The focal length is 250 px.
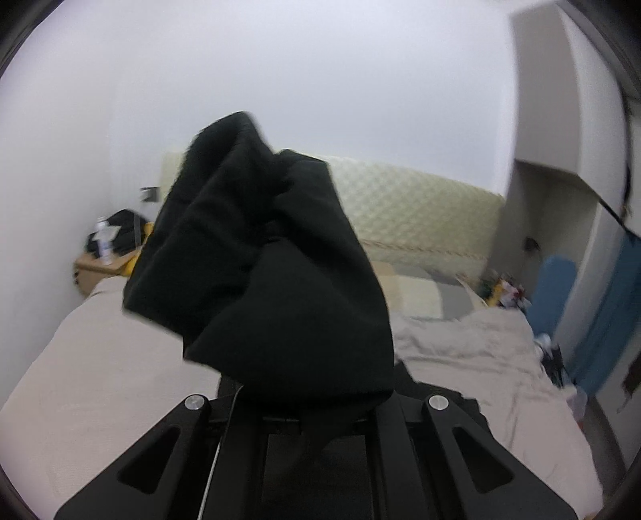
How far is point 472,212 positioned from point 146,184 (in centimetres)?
170.4

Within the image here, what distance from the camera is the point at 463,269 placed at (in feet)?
3.721

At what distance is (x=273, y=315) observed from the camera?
73mm

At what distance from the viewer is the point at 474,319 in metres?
0.773

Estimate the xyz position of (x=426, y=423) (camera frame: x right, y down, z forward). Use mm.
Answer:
(35, 50, 63)

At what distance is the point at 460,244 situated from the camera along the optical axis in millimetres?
1079

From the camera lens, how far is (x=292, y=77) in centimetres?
85.7

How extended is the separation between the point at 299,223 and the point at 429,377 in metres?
0.676

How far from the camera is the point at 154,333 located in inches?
23.08

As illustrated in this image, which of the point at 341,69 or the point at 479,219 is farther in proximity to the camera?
the point at 479,219

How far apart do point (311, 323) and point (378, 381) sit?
3.1 cm

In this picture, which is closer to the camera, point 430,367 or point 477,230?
point 430,367

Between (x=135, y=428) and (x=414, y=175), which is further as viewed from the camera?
(x=414, y=175)

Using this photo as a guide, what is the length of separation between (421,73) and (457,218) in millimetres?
741

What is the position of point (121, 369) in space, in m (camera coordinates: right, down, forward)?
(-0.518, 0.264, 0.460)

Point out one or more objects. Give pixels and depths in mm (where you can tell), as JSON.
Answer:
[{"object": "nightstand", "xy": [96, 272]}, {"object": "bunched black sleeve", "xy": [261, 272], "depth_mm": 80}]

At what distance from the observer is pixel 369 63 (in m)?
0.818

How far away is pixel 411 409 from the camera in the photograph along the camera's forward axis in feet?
0.238
